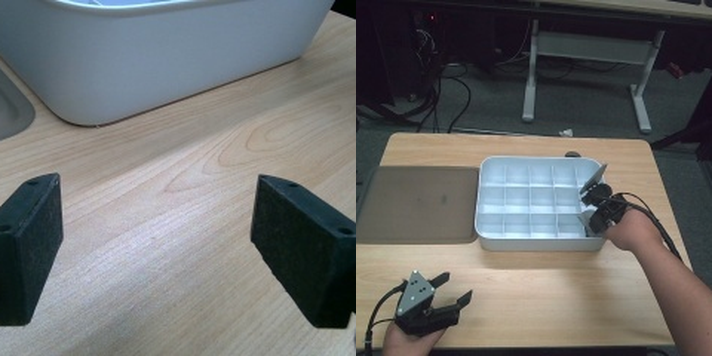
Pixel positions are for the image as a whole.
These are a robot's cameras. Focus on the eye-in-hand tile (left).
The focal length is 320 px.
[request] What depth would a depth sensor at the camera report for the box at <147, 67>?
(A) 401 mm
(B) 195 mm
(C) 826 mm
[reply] B
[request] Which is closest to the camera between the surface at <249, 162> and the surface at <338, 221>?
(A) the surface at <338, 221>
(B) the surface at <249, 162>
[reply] A
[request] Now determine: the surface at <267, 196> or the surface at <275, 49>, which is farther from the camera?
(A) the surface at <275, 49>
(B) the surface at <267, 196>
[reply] A
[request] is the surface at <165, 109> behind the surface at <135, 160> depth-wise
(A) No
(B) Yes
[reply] B
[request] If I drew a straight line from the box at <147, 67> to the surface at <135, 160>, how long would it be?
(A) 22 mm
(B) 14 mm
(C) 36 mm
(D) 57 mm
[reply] D
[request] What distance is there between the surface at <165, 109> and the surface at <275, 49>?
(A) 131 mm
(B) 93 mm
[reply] A
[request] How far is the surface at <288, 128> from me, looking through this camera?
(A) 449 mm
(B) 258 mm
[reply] B
